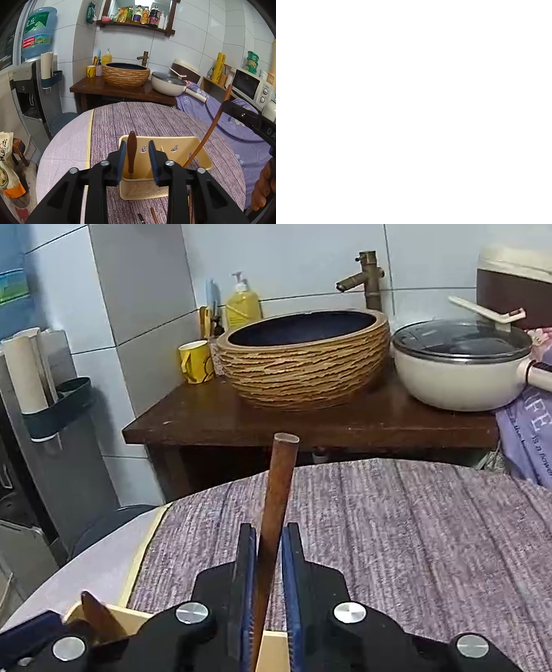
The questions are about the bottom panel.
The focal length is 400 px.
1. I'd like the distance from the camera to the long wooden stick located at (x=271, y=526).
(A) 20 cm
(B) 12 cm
B
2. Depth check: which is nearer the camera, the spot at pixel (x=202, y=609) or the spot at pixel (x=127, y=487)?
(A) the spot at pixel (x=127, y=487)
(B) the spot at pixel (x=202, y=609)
B
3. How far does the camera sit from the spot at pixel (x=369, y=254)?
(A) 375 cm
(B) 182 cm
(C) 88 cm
C
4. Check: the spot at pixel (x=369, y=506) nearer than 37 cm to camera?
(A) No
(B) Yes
A
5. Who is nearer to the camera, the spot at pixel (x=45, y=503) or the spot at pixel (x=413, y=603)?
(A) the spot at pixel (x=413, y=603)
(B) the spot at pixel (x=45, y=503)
A
